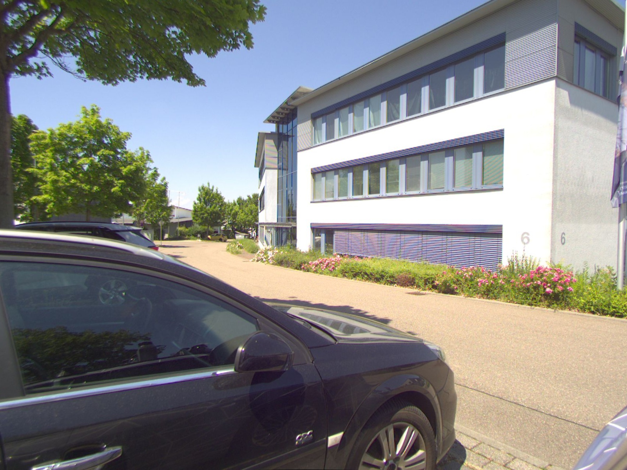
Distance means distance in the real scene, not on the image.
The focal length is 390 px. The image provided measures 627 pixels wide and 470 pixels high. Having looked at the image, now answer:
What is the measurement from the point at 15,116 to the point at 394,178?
1560cm

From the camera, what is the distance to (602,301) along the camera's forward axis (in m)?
7.99

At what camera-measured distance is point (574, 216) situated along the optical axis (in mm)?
12857

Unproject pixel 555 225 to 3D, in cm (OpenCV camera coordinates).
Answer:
(753, -29, 1221)

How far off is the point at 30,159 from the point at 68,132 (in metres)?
5.86

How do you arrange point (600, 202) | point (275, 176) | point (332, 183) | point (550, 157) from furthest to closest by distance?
point (275, 176) > point (332, 183) > point (600, 202) > point (550, 157)

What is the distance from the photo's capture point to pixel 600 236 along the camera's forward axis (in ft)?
45.8

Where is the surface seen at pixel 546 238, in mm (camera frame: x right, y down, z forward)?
(7361, 100, 12409)

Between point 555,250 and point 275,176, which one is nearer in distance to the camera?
point 555,250

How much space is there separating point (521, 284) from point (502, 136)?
6.31 m

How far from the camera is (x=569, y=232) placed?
12.7m

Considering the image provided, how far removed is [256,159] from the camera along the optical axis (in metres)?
46.8

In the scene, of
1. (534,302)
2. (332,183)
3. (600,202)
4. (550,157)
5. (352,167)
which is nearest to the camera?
(534,302)

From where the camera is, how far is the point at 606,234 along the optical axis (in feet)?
46.8

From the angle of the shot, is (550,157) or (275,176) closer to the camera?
(550,157)

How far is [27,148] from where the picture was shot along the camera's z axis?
79.6 ft

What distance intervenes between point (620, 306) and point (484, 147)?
7753mm

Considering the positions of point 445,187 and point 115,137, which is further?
point 115,137

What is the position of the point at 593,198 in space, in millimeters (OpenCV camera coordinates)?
(9724, -1222, 13604)

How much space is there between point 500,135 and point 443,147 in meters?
2.50

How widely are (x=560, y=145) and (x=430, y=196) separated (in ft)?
16.5

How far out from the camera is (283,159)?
32821 mm

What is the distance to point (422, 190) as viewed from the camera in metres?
16.7
